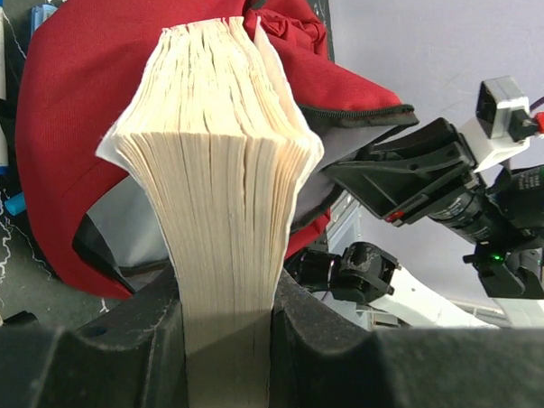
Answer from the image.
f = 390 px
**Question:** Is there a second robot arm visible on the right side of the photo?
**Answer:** Yes, there is.

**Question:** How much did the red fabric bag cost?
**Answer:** The photo can't show what the bag cost, so I can't tell.

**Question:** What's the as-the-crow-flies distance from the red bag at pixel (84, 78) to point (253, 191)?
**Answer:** Approximately 17.5 cm

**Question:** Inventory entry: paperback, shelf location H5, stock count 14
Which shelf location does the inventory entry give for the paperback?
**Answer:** Shelf H5

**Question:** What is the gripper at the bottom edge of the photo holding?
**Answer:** It is holding a thick book with cream-coloured pages.

